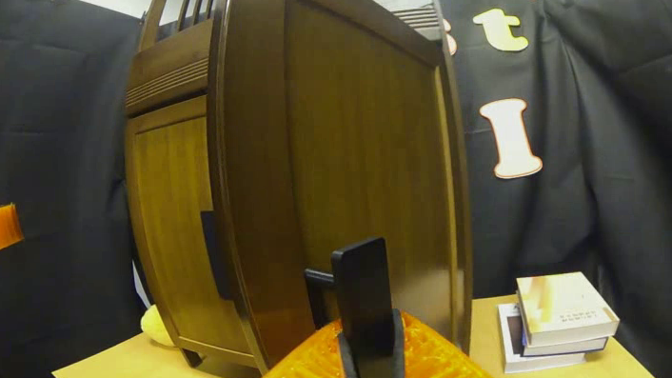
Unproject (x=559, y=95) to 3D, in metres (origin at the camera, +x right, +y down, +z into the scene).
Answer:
(0.836, -0.410, 0.884)

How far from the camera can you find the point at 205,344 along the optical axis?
1.560 ft

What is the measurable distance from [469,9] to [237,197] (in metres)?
1.408

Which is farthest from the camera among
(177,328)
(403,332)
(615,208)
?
(615,208)

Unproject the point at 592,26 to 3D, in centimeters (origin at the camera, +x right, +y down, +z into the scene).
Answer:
(83.0, -63.1, 60.4)

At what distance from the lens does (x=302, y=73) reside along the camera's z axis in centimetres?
15.2

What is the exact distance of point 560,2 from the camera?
2.482ft

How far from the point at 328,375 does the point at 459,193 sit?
296 millimetres

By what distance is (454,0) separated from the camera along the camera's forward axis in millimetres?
1051

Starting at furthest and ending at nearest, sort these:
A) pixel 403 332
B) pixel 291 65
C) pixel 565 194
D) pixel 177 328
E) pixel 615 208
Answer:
pixel 565 194
pixel 615 208
pixel 177 328
pixel 291 65
pixel 403 332

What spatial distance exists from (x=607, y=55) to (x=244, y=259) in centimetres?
110.4

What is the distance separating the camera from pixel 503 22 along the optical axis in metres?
0.980

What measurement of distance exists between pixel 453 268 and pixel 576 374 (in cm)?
39.6

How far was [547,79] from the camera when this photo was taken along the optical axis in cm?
91.1

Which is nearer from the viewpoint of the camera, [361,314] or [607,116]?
[361,314]

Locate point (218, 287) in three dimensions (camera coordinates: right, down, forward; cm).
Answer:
(-17.0, 15.5, 39.1)

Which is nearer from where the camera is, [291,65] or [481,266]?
[291,65]

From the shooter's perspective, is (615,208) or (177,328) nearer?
(177,328)

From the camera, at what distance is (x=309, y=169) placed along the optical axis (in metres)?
0.156

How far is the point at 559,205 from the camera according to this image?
872mm

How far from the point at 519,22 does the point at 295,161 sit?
1388mm

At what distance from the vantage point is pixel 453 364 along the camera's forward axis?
82mm

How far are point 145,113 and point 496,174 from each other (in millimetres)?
1035
